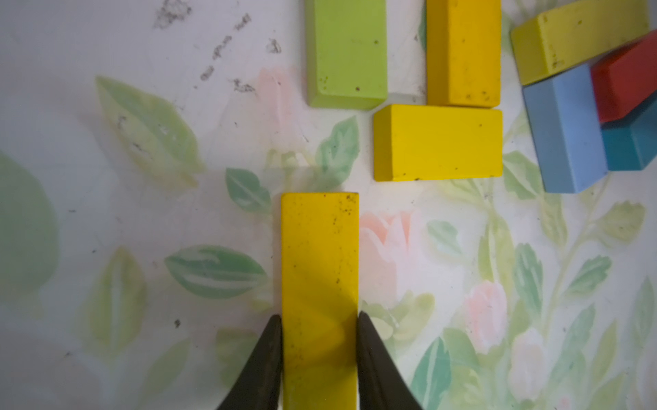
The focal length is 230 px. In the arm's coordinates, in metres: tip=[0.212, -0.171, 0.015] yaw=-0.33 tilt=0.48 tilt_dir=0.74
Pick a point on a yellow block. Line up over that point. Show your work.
Yellow block: at (320, 249)
Where the gripper would land: (321, 328)
Error right in the picture ≈ -0.002 m
Error up in the picture ≈ 0.033 m
Picture right, in the arm's axes = (cos(yaw), sin(yaw)) = (cos(-0.33), sin(-0.33)) = (0.946, -0.324)
Picture up, in the arm's axes = (-sin(yaw), cos(yaw)) = (0.324, 0.946)
Move = error right · picture right + error up · picture up = -0.002 · (0.946, -0.324) + 0.033 · (0.324, 0.946) = (0.009, 0.032) m
Goal = tip + move = (0.212, -0.171) + (0.009, 0.032) = (0.221, -0.139) m
Length of the move = √(0.009² + 0.032²) = 0.033 m
Lined up before moving (within 0.02 m)? 0.033 ≥ 0.02, so no
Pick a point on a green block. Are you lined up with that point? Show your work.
Green block: at (346, 53)
Where the gripper would land: (321, 328)
Error right in the picture ≈ 0.010 m
Error up in the picture ≈ 0.102 m
Picture right, in the arm's axes = (cos(yaw), sin(yaw)) = (cos(-0.33), sin(-0.33)) = (0.946, -0.324)
Picture up, in the arm's axes = (-sin(yaw), cos(yaw)) = (0.324, 0.946)
Move = error right · picture right + error up · picture up = 0.010 · (0.946, -0.324) + 0.102 · (0.324, 0.946) = (0.043, 0.093) m
Goal = tip + move = (0.212, -0.171) + (0.043, 0.093) = (0.255, -0.078) m
Length of the move = √(0.043² + 0.093²) = 0.102 m
Lined up (within 0.02 m)? 0.102 ≥ 0.02, so no
